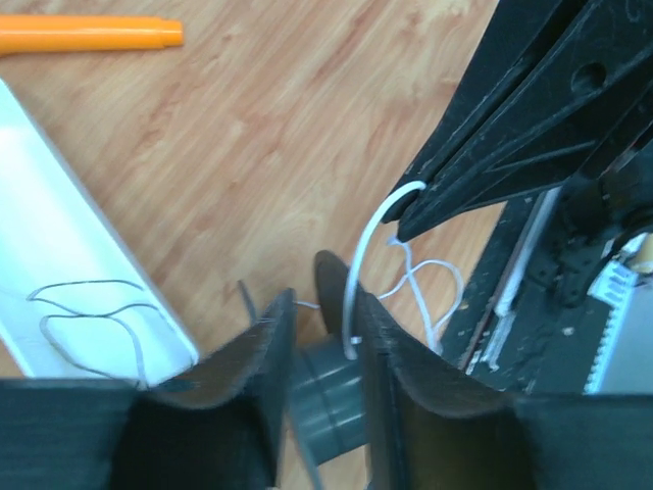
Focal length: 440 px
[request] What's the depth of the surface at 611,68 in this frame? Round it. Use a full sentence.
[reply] From where the picture was taken, the surface at 611,68 is about 12 cm away.
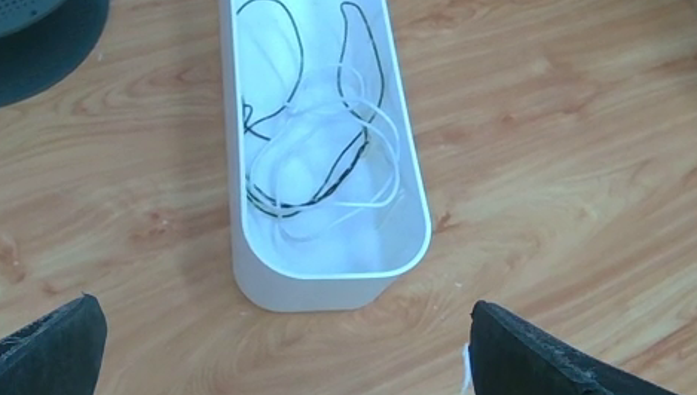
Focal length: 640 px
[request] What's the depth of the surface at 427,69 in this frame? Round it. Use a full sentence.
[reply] From where the picture was taken, the surface at 427,69 is about 51 cm away.
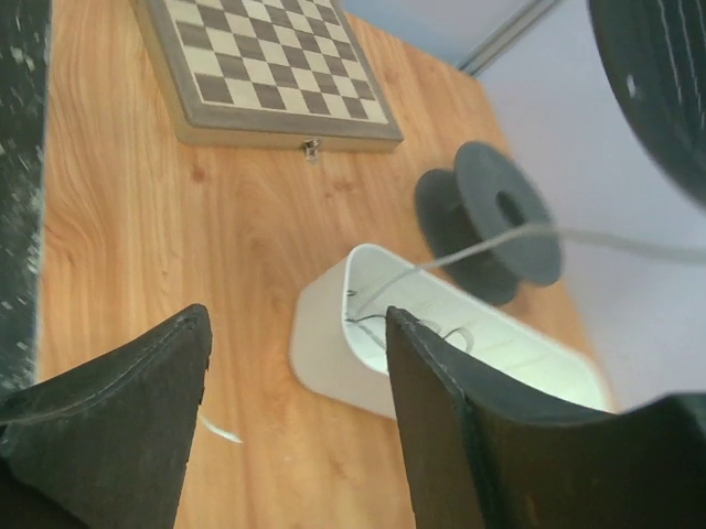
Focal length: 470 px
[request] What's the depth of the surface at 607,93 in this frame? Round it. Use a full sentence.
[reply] From where the picture was taken, the surface at 607,93 is about 73 cm away.
